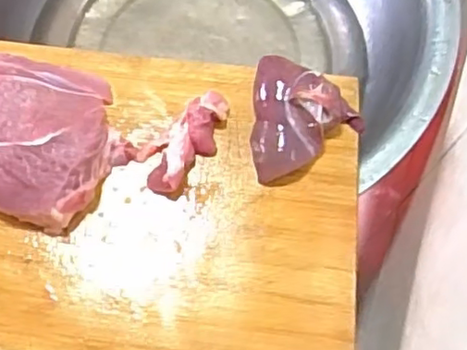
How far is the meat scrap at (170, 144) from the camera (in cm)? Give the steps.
Opposite edges: (110, 164), (229, 107)
True size ≈ 9.2 cm
Size in the image = √((229 - 110)² + (164 - 107)²) = 132 px
Focal length ≈ 620 px
Distance from the camera = focal length × true size / size in the image = 620 × 9.2 / 132 = 43.2 cm
